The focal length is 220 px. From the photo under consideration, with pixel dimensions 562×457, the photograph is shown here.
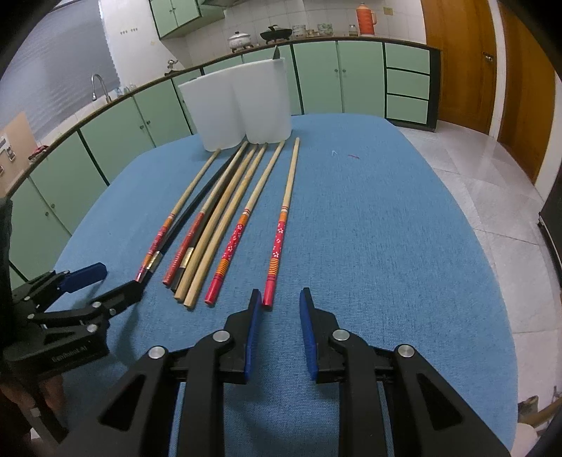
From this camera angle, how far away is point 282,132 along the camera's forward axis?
267mm

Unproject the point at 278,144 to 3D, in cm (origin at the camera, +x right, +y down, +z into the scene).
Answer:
(-0.3, -13.0, 27.6)

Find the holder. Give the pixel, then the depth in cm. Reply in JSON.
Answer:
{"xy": [239, 105], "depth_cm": 24.2}

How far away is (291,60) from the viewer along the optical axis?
1.305m

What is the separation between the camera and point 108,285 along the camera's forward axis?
0.519 feet

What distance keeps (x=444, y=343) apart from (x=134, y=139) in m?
1.720

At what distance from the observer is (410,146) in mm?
232

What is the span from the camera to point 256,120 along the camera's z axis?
0.831 ft

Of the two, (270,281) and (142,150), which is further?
(142,150)

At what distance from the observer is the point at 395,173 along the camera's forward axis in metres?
0.193

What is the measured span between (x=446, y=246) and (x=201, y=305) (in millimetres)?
181

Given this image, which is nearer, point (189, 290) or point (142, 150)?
point (189, 290)

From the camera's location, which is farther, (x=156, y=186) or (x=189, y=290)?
(x=156, y=186)

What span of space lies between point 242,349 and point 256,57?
2043 mm

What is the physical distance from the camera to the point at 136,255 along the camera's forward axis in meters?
0.178

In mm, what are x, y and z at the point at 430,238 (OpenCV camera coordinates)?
(113, 0, 134)

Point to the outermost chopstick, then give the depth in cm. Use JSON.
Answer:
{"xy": [281, 232], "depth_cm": 16.0}

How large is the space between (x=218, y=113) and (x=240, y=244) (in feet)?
0.665

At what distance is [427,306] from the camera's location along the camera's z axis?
10.4 cm
